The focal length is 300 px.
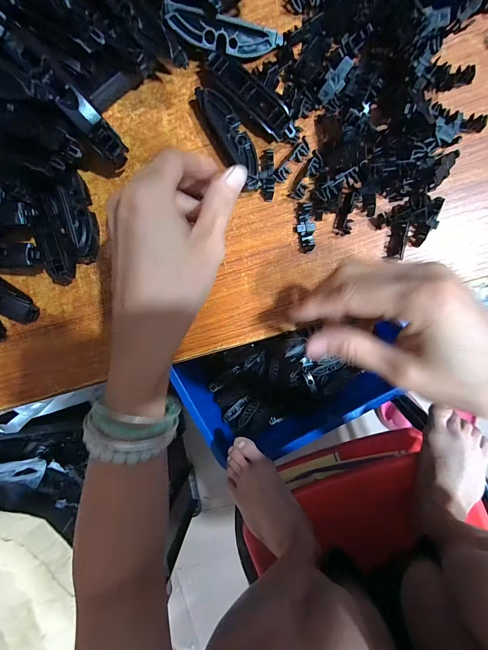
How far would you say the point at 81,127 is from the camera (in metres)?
0.193

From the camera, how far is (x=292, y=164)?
0.220 meters

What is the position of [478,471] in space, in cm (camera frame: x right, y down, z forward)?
(30.3, 18.9, 38.6)

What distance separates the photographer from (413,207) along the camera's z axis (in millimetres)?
204

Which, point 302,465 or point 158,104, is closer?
point 158,104

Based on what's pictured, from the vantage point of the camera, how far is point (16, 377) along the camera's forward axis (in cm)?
25.3

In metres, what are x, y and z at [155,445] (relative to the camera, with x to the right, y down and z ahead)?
(-0.058, 0.078, 0.194)

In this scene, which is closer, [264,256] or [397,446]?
[264,256]

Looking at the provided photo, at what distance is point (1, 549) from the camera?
53.6 centimetres

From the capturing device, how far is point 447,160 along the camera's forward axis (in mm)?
202

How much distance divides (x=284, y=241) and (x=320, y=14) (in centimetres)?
15.3

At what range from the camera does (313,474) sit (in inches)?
20.98

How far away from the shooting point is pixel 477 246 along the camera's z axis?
0.712ft

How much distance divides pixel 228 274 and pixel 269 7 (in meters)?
0.195

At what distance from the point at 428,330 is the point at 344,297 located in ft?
0.134

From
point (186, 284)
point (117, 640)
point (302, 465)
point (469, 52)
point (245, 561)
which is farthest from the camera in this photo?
point (302, 465)

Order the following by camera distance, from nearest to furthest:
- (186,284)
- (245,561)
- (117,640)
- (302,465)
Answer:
(186,284) → (117,640) → (245,561) → (302,465)

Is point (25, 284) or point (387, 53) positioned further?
point (25, 284)

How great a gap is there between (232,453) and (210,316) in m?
0.305

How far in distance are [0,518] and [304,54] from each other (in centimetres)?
78.5

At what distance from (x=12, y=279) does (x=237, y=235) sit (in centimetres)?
19.0

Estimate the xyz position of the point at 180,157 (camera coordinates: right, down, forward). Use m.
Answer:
(-0.035, -0.093, 0.166)

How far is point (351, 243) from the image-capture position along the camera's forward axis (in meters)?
0.222
